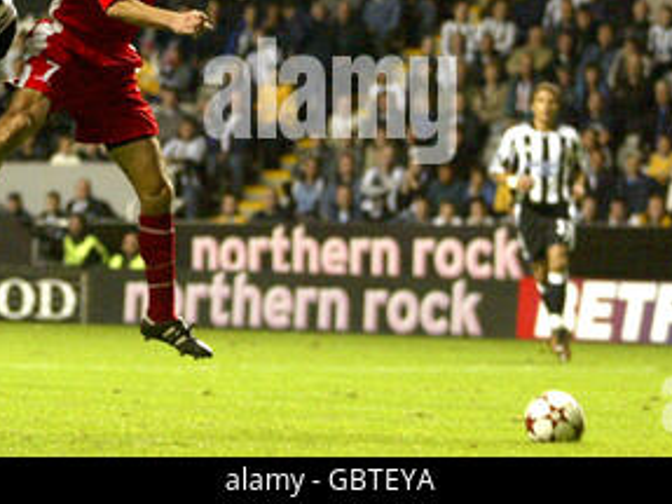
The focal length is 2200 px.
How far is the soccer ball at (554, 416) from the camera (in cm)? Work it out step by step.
Endpoints: (523, 417), (585, 417)
Physical size ~ 31.0 cm
Size in pixels = 585 - 523 = 62 px
Depth = focal length * physical size / size in pixels = 2200 * 31.0 / 62 = 1100.0 cm
